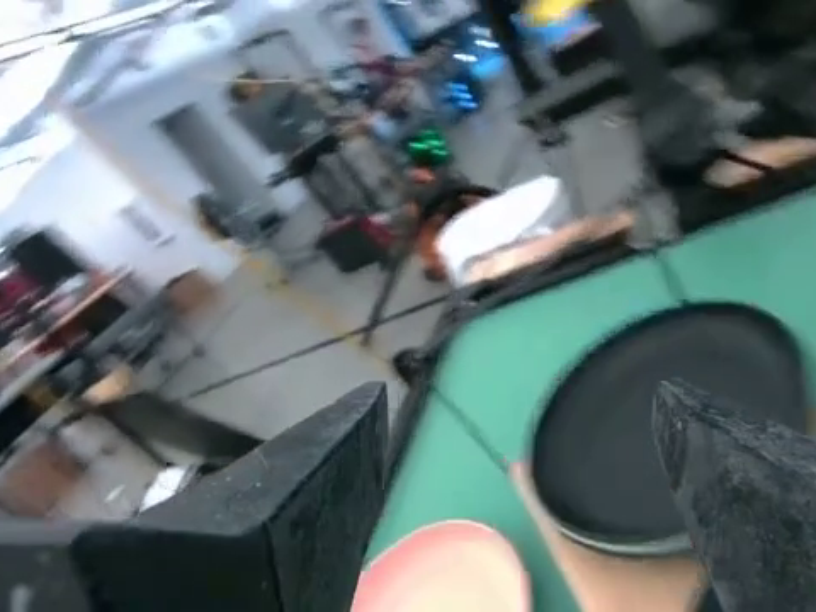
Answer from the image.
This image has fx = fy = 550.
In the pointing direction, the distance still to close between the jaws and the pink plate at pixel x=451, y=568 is 0.26 meters.
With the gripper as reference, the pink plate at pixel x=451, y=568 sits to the left.
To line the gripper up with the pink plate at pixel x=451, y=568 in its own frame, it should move 0.04 meters to the left and 0.31 meters down.
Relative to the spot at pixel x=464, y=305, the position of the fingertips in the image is lower.
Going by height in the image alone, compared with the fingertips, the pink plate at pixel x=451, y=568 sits lower.
